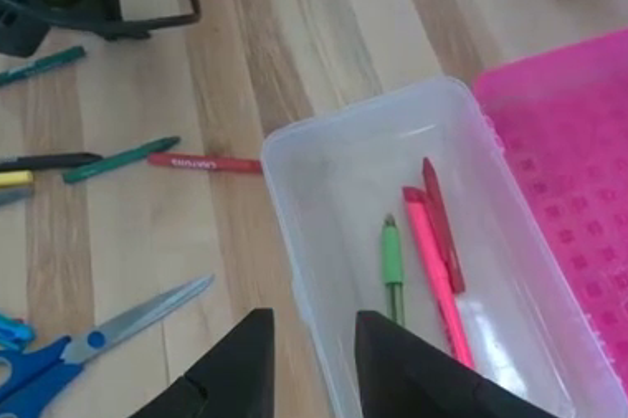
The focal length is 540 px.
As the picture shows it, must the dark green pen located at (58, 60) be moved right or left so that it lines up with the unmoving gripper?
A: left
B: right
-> B
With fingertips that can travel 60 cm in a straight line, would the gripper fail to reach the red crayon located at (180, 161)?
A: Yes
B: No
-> B
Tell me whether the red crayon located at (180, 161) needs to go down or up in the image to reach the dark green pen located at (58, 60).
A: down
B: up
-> B
